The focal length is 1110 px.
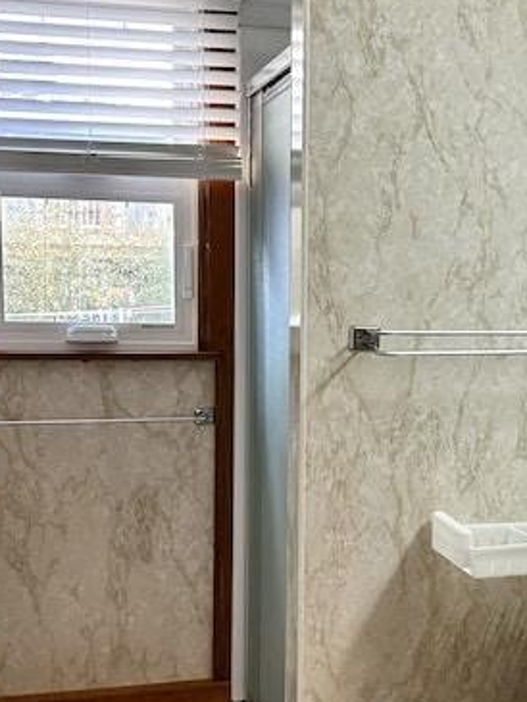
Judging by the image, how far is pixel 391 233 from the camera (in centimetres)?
225

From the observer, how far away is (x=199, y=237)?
3336 mm

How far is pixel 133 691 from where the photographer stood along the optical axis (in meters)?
3.35

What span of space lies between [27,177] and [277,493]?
3.74 feet

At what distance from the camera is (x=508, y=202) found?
230 centimetres

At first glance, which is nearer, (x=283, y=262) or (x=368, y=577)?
(x=368, y=577)

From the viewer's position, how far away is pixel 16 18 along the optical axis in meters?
3.14

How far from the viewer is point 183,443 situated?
11.0ft

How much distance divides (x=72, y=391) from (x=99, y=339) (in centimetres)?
17

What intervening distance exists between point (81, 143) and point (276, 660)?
1.55 m

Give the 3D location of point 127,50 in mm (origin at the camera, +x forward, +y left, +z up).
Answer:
(3218, 377, 834)

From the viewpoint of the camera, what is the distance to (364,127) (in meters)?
2.23

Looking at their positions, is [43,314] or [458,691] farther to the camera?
[43,314]

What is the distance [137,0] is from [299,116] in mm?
1162

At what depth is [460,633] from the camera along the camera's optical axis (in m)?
2.35

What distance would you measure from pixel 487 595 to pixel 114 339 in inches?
56.0

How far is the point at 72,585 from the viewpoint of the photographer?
332 cm

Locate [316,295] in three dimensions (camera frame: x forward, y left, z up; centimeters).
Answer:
(223, -11, 11)

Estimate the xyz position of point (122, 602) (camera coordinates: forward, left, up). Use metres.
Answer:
(3.35, 0.43, -0.77)

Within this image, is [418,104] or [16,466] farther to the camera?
[16,466]

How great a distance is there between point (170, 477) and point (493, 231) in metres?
1.45
